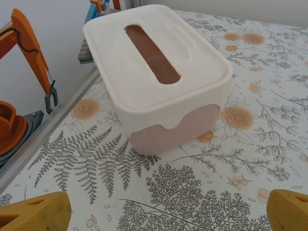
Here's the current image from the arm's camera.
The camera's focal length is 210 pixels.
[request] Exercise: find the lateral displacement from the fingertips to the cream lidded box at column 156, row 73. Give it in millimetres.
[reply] 11 millimetres to the left
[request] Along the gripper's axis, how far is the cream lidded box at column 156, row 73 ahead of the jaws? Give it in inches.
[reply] 5.9 inches
